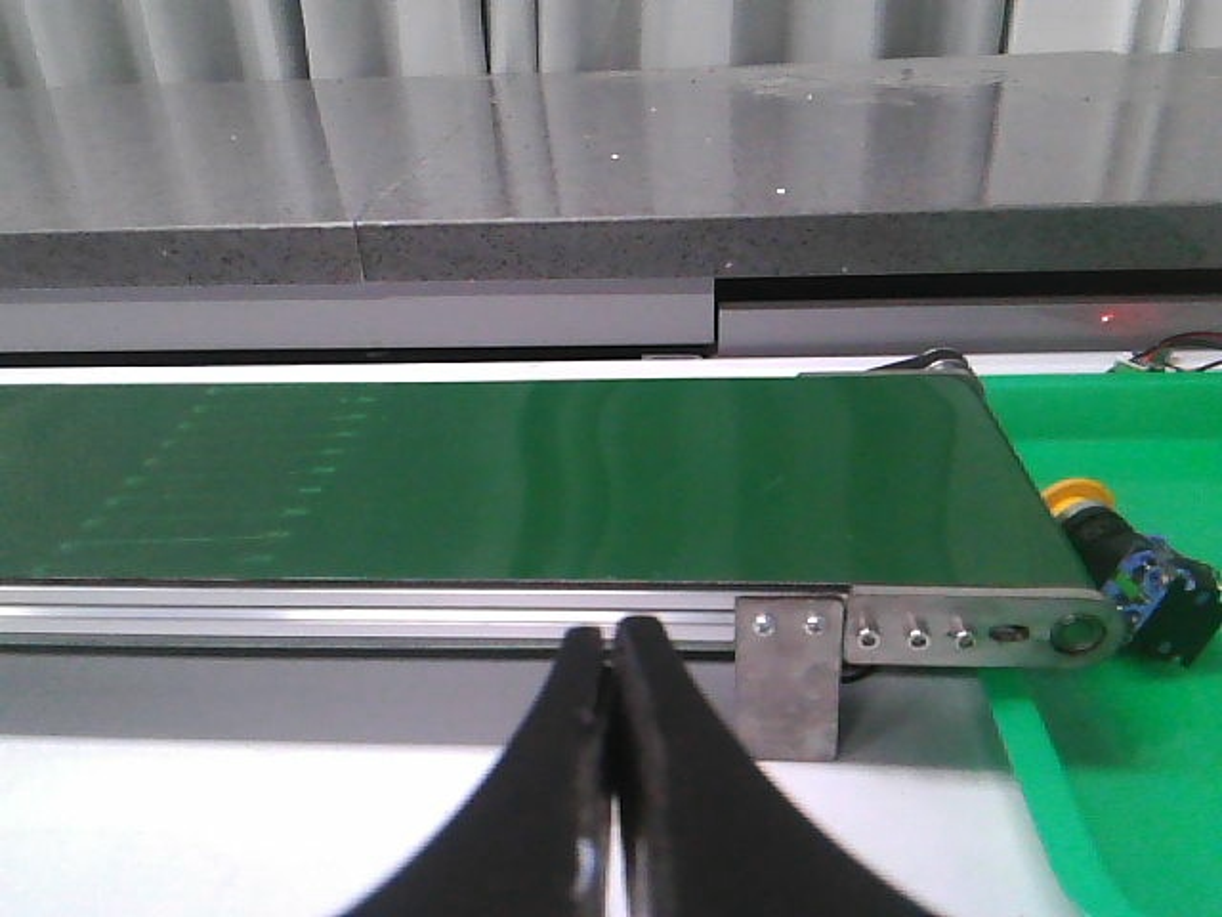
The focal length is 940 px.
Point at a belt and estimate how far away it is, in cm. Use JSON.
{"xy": [497, 476], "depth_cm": 35.9}
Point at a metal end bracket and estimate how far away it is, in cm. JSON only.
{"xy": [917, 631], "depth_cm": 28.7}
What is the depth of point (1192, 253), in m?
0.55
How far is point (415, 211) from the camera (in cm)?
60.2
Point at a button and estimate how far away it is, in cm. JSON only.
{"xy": [1129, 560], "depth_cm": 34.6}
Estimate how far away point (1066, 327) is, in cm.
59.3
